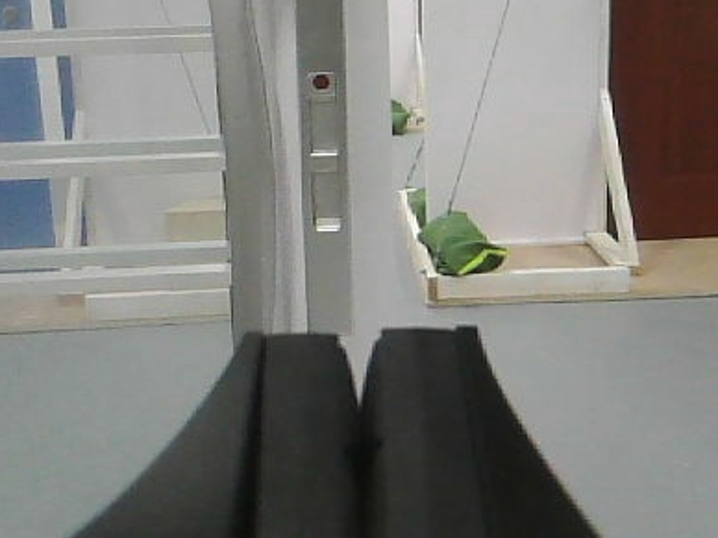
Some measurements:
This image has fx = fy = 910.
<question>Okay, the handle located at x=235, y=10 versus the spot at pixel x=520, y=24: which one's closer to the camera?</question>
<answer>the handle located at x=235, y=10</answer>
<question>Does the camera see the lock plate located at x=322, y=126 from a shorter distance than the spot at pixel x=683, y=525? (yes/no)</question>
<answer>yes</answer>
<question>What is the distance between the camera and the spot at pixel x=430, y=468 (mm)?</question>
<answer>about 94mm</answer>
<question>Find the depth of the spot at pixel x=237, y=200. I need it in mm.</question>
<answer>about 468mm</answer>
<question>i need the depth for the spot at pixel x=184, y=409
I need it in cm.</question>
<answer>about 53.2cm</answer>
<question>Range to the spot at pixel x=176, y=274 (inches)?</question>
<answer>about 20.8in</answer>
